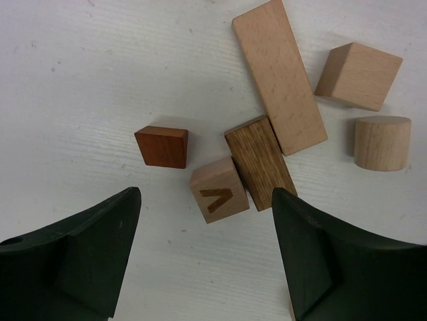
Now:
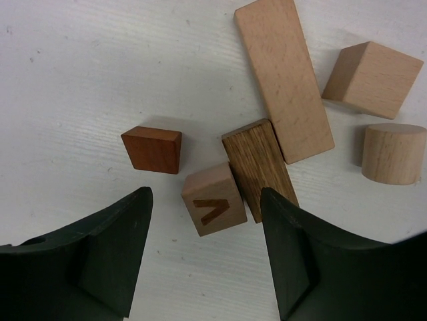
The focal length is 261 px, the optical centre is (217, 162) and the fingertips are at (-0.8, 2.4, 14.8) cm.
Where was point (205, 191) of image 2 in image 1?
[211, 182]
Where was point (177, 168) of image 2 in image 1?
[184, 163]
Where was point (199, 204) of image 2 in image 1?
[205, 194]
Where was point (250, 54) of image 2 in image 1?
[247, 57]
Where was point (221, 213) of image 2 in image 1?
[226, 201]
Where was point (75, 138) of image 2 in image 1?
[91, 139]
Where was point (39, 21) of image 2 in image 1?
[59, 35]
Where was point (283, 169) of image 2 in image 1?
[281, 161]
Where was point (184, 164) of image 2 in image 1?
[191, 158]
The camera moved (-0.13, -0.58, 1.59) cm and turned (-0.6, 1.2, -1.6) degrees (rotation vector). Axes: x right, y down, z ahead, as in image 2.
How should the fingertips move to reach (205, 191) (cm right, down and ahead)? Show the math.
Same point in image 1: (211, 182)
Lens distortion: small
With the camera's turn undone = (211, 182) rotated by (0.6, -1.2, 1.6) degrees = (205, 179)
Disparity in y = 179 - 191 = -12 px
Pixels from centre = 179 - 162 = 17 px
Depth = (focal length · move down - pixels from centre · move ahead) / disparity = (261 · (-0.58) - 17 · 1.59) / (-12) = (-151.38 - 27.03) / (-12) = -178.41 / (-12) = 14.9 cm
Right of the camera = (x - centre x) · depth / focal length = (205 - 217) · 14.9 / 261 = -0.7 cm
Down from the camera = (y - centre y) · depth / focal length = (191 - 162) · 14.9 / 261 = 1.7 cm
Offset = (right, down, depth) - fingertips = (-0.7, 1.7, 14.9) - (-0.8, 2.4, 14.8) = (0.1, -0.7, 0.1) cm
Would the fingertips close on that exact spot? maybe
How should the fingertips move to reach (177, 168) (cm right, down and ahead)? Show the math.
Same point in image 1: (184, 163)
Lens distortion: small
With the camera's turn undone = (184, 163) rotated by (0.6, -1.2, 1.6) degrees = (178, 159)
Disparity in y = 159 - 168 = -9 px, too small to triangulate
Depth ≈ 16.3 cm
Right of the camera = (x - centre x) · depth / focal length = (177 - 217) · 16.3 / 261 = -2.5 cm
Down from the camera = (y - centre y) · depth / focal length = (168 - 162) · 16.3 / 261 = 0.4 cm
Offset = (right, down, depth) - fingertips = (-2.5, 0.4, 16.3) - (-0.8, 2.4, 14.8) = (-1.7, -2.0, 1.5) cm
Would the fingertips close on that exact spot? no
